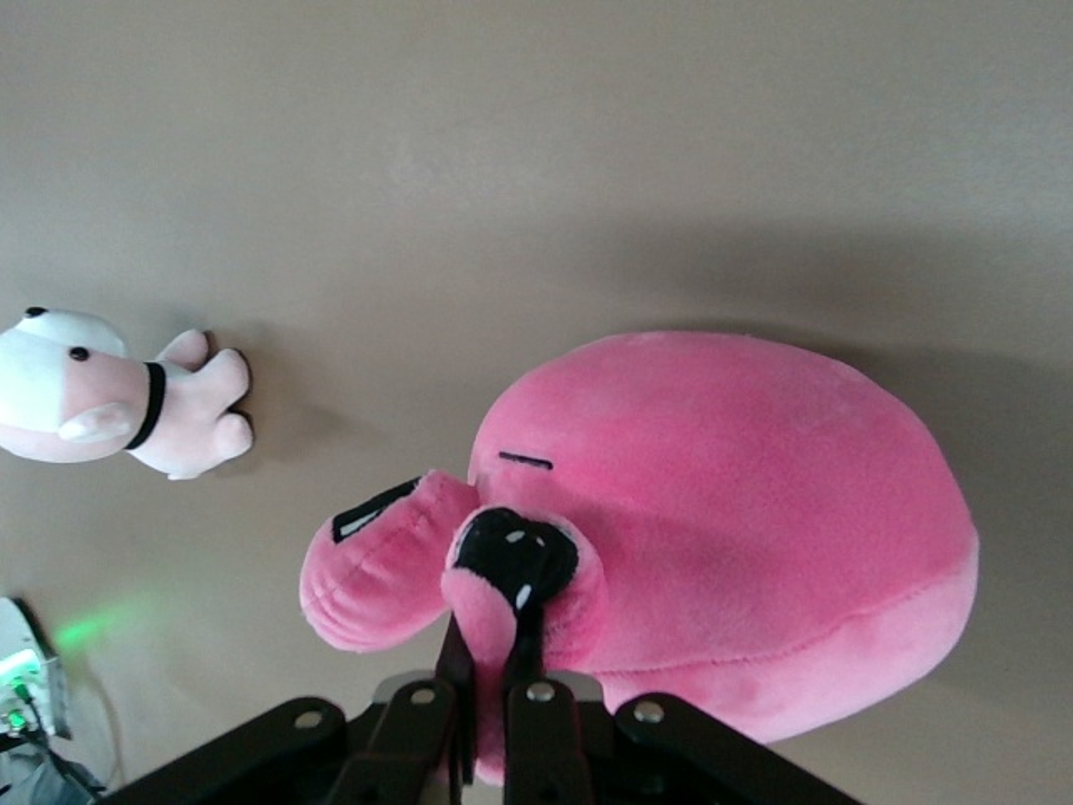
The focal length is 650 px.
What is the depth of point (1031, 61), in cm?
24.1
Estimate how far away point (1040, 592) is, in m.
0.28
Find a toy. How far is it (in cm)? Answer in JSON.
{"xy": [735, 527], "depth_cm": 19.1}
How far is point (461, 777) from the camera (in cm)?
12.5
